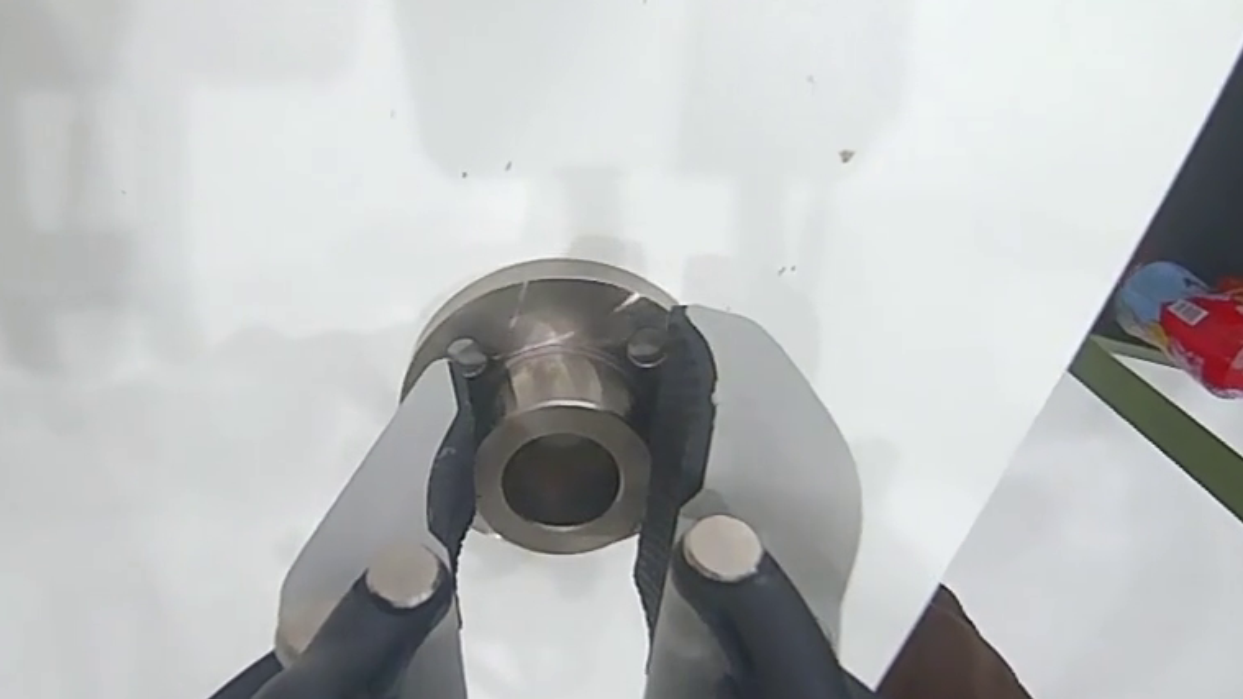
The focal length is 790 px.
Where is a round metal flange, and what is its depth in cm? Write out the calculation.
Location: (560, 347)
Edge pixels: (512, 541), (548, 260)
Size in pixels = √((548 − 512)² + (541 − 260)²) = 283 px
True size ≈ 4.5 cm
Depth = focal length × true size / size in pixels = 790 × 4.5 / 283 = 12.6 cm
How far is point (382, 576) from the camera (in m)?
0.083
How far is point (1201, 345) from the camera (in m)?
0.535
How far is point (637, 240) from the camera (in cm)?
12.7
